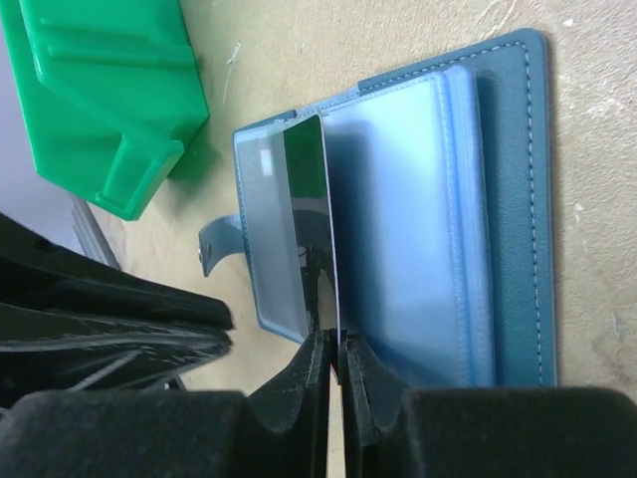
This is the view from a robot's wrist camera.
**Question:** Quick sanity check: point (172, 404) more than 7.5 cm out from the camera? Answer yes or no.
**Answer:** no

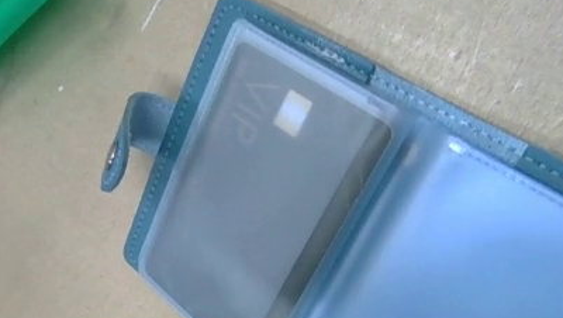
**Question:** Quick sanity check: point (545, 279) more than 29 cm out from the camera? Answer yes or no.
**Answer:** no

